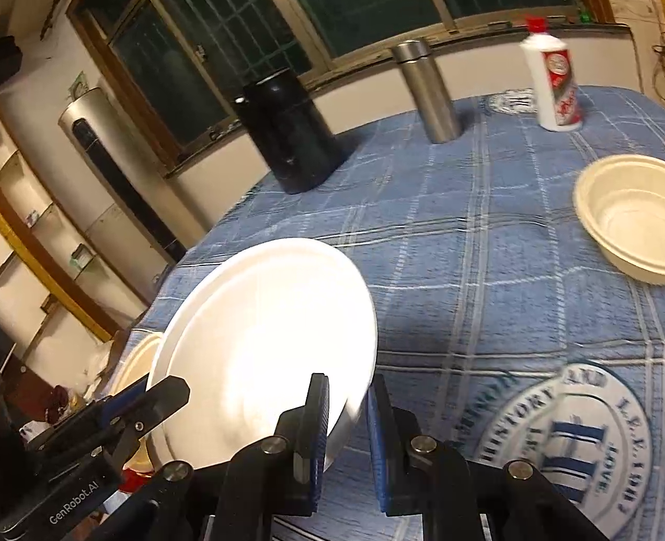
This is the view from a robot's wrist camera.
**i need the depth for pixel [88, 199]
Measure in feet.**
5.5 feet

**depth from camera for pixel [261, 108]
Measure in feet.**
1.6 feet

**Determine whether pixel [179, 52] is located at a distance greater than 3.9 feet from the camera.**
yes

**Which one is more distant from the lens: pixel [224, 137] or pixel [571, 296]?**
pixel [224, 137]

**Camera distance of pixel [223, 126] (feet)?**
5.9 feet

